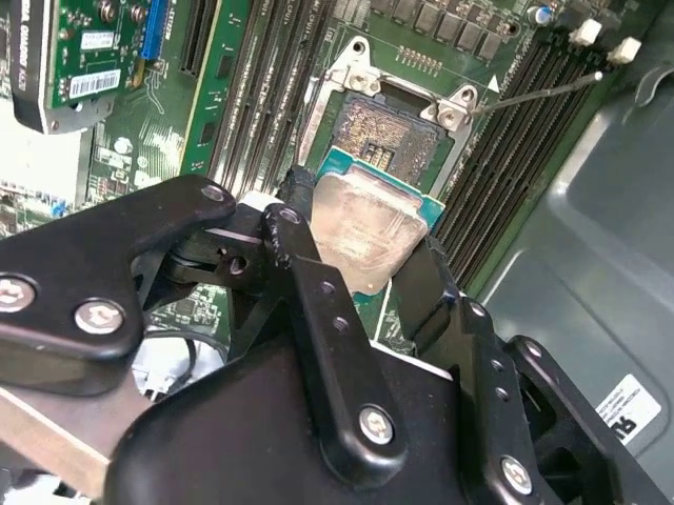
(1) hey which is further back, the spot at 190,178 or the spot at 491,271
Solution: the spot at 491,271
(2) hey which is further back, the spot at 552,361 or the spot at 196,105
Solution: the spot at 196,105
(3) hey which is further back, the spot at 40,463 or the spot at 171,80
Solution: the spot at 171,80
